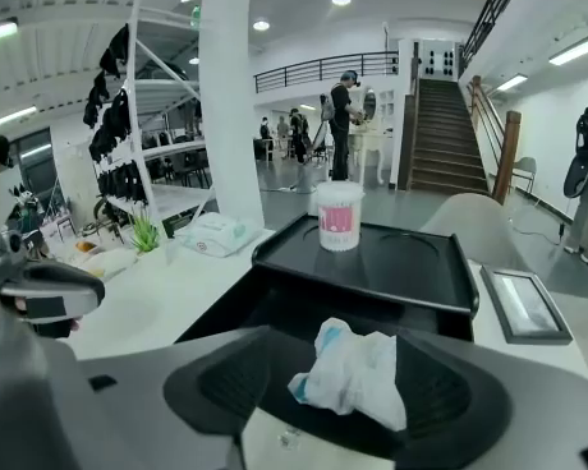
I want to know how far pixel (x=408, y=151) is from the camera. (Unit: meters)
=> 2.27
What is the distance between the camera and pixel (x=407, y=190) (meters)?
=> 2.47
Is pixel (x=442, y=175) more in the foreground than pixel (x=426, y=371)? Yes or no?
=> no
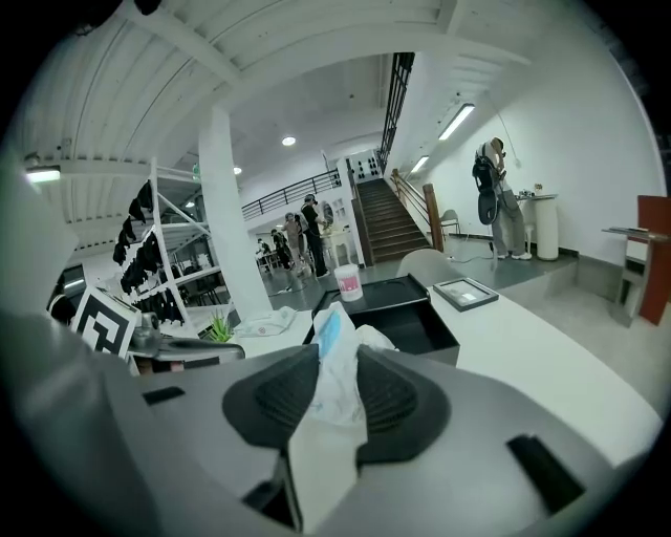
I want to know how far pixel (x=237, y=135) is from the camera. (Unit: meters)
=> 3.79
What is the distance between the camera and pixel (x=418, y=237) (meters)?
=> 3.25
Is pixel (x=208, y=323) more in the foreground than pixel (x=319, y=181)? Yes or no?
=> yes
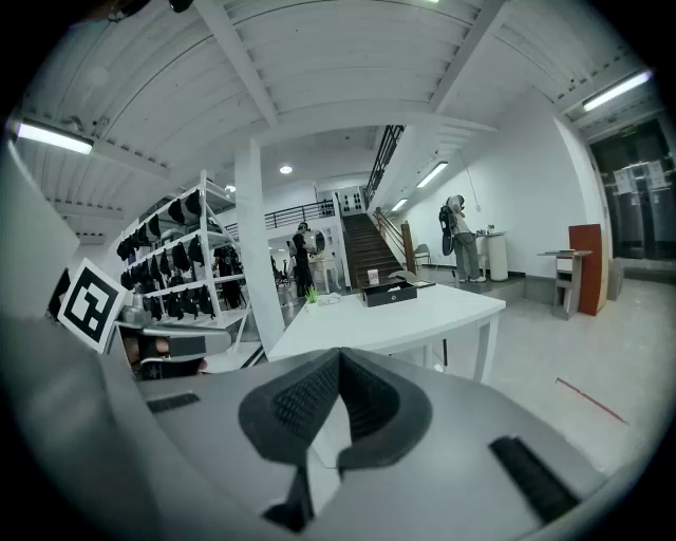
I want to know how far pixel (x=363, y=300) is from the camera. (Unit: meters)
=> 0.83
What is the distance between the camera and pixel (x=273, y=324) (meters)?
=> 1.65
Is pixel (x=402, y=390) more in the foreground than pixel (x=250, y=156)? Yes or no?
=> yes
